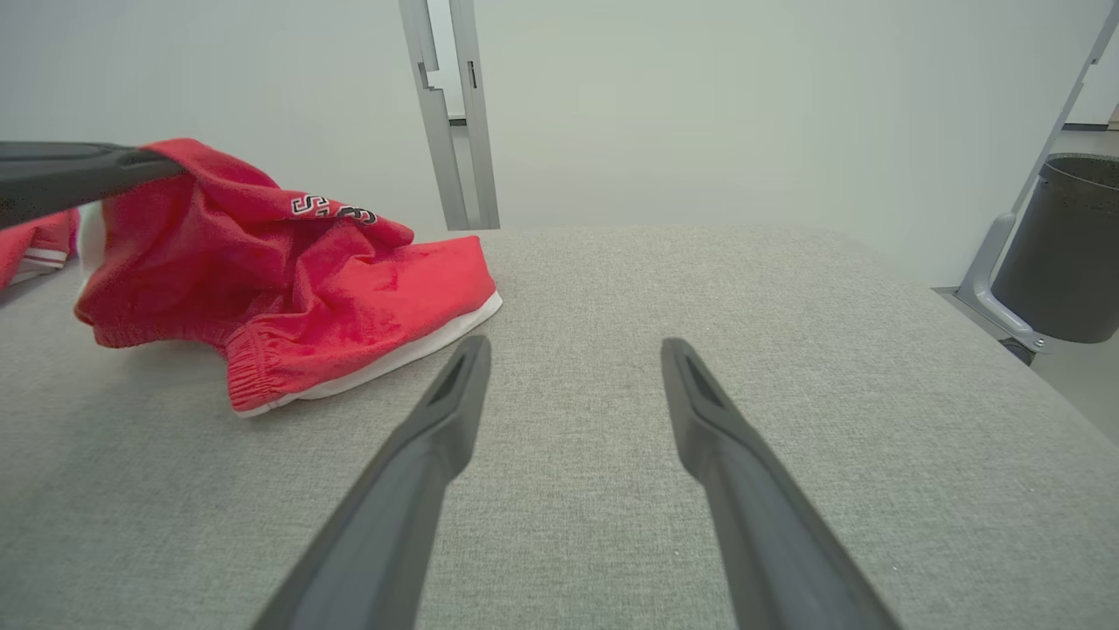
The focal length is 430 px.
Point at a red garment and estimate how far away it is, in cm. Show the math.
Pixel: (250, 268)
Edge pixels: (238, 413), (312, 195)
Apparent size = sqrt((312 - 238)^2 + (413 - 195)^2) = 230 px
True size: about 12.6 cm
Depth = focal length * true size / apparent size = 430 * 12.6 / 230 = 23.6 cm
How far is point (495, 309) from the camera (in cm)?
30.4
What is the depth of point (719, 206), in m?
0.74
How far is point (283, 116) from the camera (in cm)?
66.1
